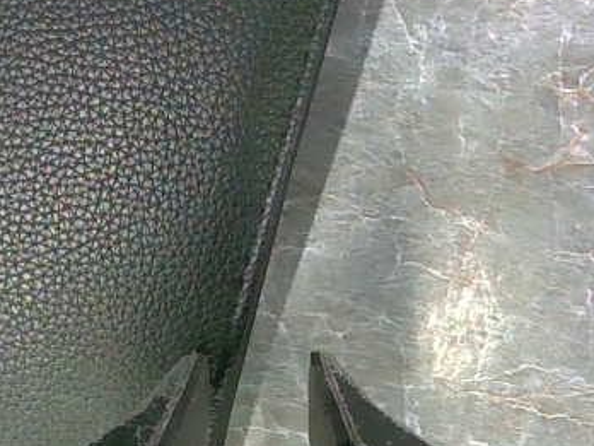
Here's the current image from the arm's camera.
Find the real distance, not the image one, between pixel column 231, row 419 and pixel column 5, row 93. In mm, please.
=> 95 millimeters
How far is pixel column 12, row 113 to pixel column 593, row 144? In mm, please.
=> 131 millimeters
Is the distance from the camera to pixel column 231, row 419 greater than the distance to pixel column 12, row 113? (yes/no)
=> Yes
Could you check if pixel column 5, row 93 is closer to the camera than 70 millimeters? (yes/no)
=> No
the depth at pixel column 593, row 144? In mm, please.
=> 157 millimeters
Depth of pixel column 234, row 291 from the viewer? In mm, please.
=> 148 millimeters
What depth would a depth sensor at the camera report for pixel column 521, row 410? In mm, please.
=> 162 millimeters
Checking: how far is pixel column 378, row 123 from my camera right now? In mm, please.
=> 161 millimeters
